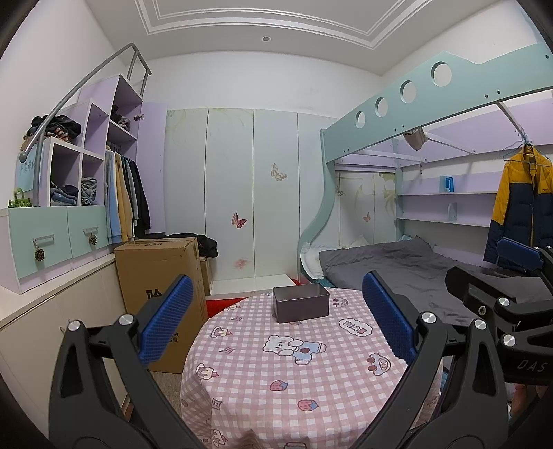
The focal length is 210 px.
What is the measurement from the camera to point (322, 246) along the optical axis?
6.085 feet

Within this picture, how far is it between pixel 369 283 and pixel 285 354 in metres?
0.365

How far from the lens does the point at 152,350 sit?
6.3 cm

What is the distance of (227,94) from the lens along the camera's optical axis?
1.663m

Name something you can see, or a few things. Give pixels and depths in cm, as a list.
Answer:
- dark grey open rectangular box (301, 303): 50.3 cm
- cardboard box (162, 276): 91.7 cm
- pink checked cloth (277, 366): 32.8 cm

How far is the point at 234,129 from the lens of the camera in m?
1.672

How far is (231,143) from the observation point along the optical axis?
167.1cm

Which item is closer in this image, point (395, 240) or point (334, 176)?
point (334, 176)

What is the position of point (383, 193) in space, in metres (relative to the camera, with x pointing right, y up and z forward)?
(1.073, 0.199, 2.001)

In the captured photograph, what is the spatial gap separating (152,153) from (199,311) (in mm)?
1246

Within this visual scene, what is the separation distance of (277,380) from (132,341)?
0.343m

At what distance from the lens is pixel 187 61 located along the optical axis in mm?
1554

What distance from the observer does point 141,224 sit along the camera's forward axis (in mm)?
1319

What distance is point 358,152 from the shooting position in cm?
145.4

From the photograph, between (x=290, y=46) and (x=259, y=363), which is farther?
(x=290, y=46)

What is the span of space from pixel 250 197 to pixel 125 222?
3.233 ft

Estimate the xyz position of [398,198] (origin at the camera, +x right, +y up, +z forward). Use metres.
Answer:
(1.282, 0.156, 2.029)

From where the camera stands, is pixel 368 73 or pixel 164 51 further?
pixel 368 73
